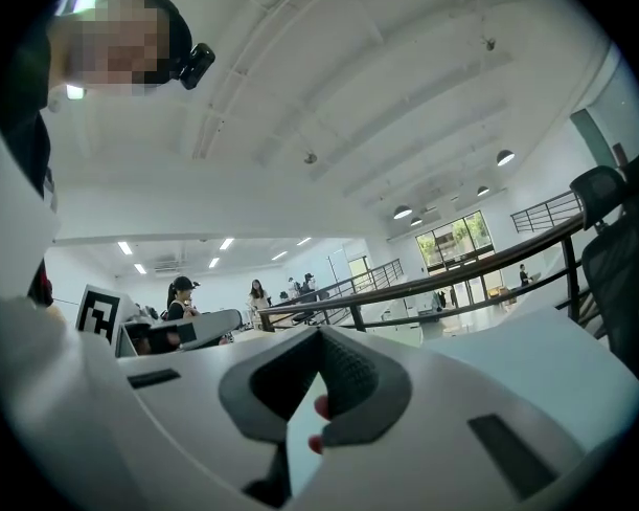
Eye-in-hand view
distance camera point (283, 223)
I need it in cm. approximately 295.5 centimeters
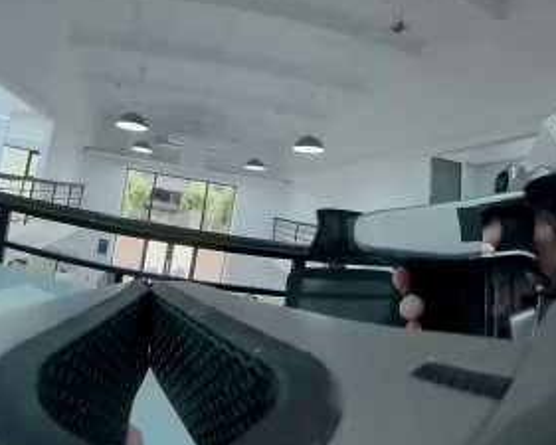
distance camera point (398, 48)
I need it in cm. approximately 438.4 centimeters
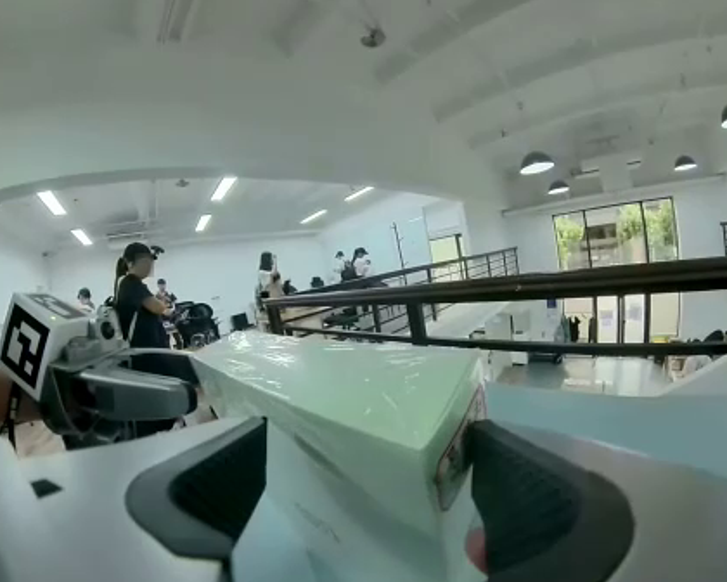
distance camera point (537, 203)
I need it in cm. approximately 589.1 centimeters
